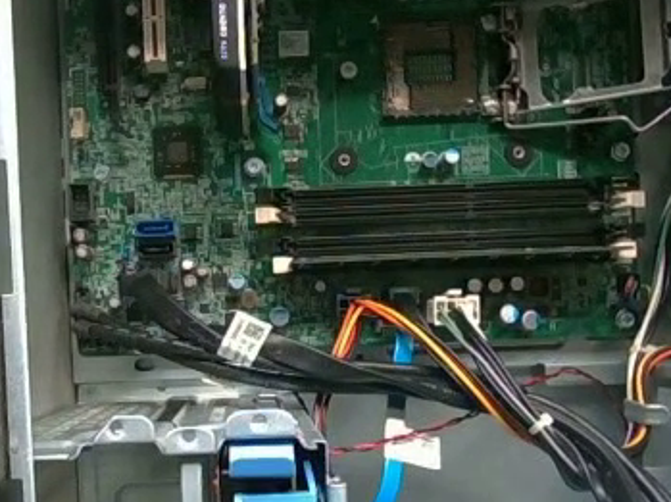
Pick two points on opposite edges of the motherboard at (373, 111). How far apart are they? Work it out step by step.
Physical span ~ 24.2 cm
Opposite edges: (66, 111), (656, 111)
Span in pixels = 656 - 66 = 590 px
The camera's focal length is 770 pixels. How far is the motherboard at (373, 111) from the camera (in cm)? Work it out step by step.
Distance = focal length * physical span / span in pixels = 770 * 24.2 / 590 = 31.6 cm
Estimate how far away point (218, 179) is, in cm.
33.0
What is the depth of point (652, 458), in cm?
31.1
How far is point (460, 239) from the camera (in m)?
0.320
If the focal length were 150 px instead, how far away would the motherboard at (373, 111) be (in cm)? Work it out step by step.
Distance = focal length * physical span / span in pixels = 150 * 24.2 / 590 = 6.2 cm
